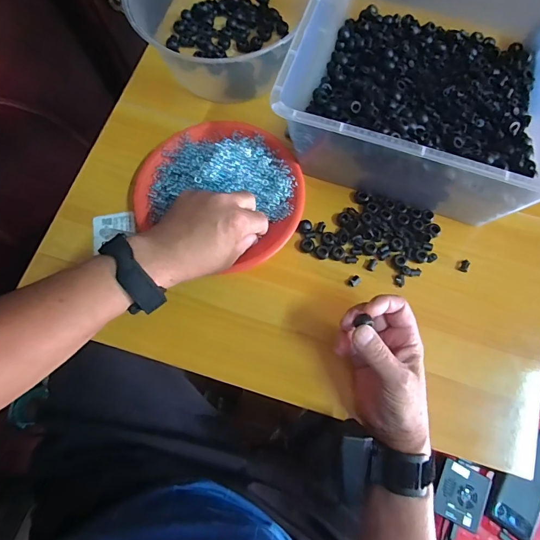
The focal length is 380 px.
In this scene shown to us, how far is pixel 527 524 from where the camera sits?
0.538 metres

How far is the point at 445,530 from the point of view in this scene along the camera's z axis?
55.5cm

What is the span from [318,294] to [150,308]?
191mm

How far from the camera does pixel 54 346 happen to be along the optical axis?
0.329m

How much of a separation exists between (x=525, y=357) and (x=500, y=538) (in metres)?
0.320

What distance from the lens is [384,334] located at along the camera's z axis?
38.1cm

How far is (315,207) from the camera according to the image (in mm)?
474

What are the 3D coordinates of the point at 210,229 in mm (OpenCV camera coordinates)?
(-55, -40, 365)

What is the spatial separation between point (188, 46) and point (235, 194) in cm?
28.5

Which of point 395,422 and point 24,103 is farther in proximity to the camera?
point 24,103

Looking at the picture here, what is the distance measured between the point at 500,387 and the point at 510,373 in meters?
0.022

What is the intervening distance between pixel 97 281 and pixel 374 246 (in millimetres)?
294

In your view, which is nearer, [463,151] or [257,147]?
[463,151]

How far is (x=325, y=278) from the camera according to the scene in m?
0.453

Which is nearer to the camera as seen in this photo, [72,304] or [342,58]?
[72,304]

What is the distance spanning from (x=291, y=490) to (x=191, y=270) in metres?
0.314

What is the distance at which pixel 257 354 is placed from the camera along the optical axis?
457 mm

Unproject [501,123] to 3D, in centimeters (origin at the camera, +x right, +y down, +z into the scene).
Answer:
(27.6, -17.5, 42.3)

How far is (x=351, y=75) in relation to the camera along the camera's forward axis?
1.585ft

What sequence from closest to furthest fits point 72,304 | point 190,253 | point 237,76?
point 72,304
point 190,253
point 237,76

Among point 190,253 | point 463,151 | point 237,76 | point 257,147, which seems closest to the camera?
point 190,253

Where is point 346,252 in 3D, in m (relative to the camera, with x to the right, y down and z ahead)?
(0.093, -0.023, 0.447)

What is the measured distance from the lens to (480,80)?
0.439 meters
